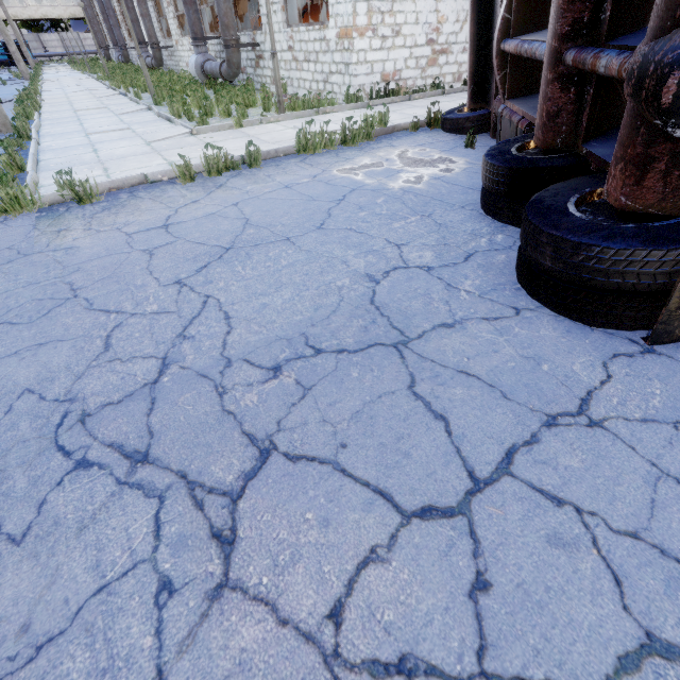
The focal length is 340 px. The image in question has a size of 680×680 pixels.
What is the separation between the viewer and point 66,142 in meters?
7.71

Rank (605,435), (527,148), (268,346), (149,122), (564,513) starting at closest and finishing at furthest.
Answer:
(564,513) < (605,435) < (268,346) < (527,148) < (149,122)

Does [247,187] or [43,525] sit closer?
[43,525]

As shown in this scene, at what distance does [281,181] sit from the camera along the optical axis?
16.5ft

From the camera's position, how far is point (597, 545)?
4.51ft

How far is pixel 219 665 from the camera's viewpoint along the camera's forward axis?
1.16 m

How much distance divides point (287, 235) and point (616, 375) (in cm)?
305

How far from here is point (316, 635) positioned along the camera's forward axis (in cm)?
120

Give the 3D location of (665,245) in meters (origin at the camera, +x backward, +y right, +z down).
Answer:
(-1.89, 1.81, -0.52)

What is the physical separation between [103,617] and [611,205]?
372 cm

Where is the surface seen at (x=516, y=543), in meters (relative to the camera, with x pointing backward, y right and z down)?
(-1.39, 0.73, 0.83)

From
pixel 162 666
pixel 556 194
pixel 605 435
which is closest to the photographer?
pixel 162 666

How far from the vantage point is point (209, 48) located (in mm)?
16797

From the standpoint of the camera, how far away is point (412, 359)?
2.19 m

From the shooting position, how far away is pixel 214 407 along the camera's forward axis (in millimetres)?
1975

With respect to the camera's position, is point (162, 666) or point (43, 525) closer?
point (162, 666)

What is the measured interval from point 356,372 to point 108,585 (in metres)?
1.50

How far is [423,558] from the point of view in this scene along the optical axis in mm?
1368

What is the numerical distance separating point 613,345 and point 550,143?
223 centimetres

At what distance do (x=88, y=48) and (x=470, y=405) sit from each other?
9067cm

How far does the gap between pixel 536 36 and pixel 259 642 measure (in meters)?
6.06

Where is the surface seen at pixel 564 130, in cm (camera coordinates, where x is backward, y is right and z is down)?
(-315, 208, -194)

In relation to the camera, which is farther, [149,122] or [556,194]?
[149,122]
